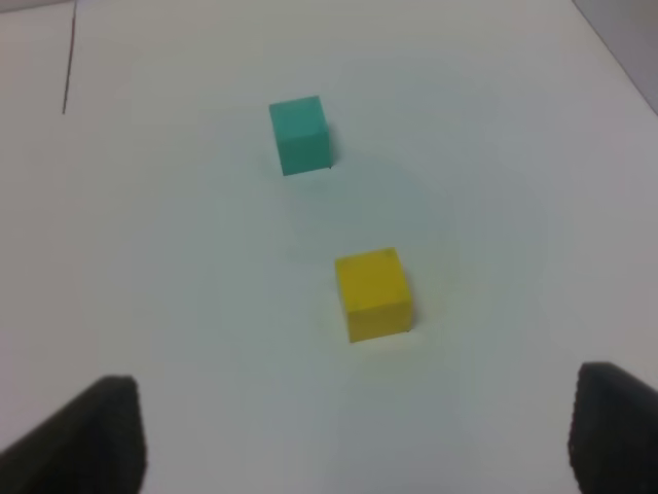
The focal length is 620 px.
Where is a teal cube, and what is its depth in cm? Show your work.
Pixel: (298, 118)
Opposite edges: (295, 100), (309, 170)
Size in the image = √((309 - 295)² + (170 - 100)²) = 71 px
Real size ≈ 5.4 cm
Depth = focal length × real size / size in the image = 620 × 5.4 / 71 = 47.2 cm
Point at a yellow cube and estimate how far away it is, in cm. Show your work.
Pixel: (377, 303)
Opposite edges: (367, 253), (384, 335)
Size in the image = √((384 - 367)² + (335 - 253)²) = 84 px
Real size ≈ 5.2 cm
Depth = focal length × real size / size in the image = 620 × 5.2 / 84 = 38.4 cm
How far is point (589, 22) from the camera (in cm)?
59.9
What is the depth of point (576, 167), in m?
0.48
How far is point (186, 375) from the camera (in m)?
0.39
